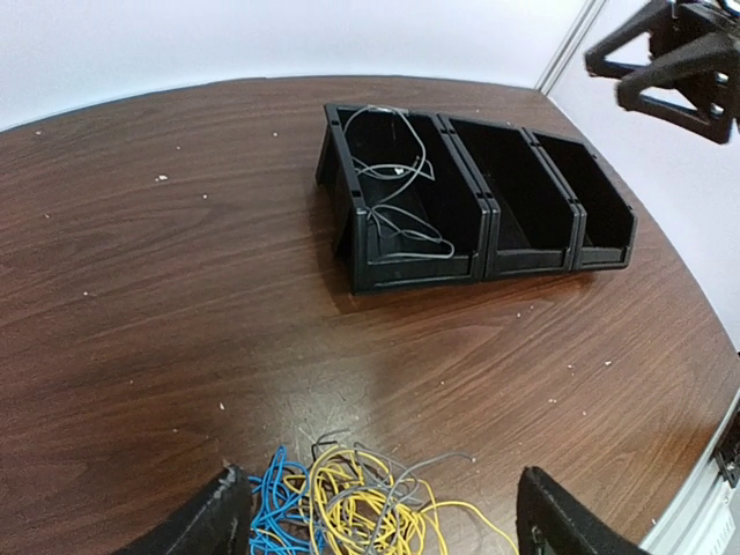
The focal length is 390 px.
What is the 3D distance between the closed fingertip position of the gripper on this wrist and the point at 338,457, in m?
0.179

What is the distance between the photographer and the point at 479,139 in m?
0.425

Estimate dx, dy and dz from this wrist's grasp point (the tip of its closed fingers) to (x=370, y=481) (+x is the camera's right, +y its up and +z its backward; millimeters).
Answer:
(-8, -84, -162)

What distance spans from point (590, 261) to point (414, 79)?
40.6 centimetres

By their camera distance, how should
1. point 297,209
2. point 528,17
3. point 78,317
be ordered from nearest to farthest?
point 78,317 < point 297,209 < point 528,17

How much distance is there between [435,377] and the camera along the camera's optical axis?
310 millimetres

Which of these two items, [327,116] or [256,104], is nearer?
[327,116]

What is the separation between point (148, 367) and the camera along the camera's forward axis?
24.8 cm

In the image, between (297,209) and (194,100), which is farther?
(194,100)

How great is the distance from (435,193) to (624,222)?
25.4 cm

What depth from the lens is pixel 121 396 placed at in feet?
0.757

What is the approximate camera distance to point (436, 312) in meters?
0.344

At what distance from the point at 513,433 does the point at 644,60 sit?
0.731 meters

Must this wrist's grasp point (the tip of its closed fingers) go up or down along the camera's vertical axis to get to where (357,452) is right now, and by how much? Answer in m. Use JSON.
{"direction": "down", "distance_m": 0.062}

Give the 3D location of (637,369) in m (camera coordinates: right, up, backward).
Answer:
(0.301, -0.094, -0.380)

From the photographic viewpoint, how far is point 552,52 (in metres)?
0.681

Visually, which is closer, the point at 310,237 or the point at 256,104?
the point at 310,237

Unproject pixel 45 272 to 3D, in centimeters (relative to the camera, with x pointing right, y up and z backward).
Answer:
(-29.1, 1.4, -25.3)

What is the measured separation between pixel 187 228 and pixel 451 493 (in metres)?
0.312

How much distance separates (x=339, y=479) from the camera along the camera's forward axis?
0.245 m

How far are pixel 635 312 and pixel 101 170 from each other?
65.0 centimetres

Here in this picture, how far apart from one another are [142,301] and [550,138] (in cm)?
48.7

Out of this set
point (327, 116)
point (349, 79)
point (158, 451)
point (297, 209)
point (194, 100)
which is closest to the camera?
point (158, 451)

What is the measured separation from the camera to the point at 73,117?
34.8 centimetres

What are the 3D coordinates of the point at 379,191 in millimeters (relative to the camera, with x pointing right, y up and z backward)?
(0, 103, -403)

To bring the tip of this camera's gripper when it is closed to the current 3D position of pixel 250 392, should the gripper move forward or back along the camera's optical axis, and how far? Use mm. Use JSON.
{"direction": "forward", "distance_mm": 170}

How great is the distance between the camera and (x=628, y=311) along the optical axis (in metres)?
0.427
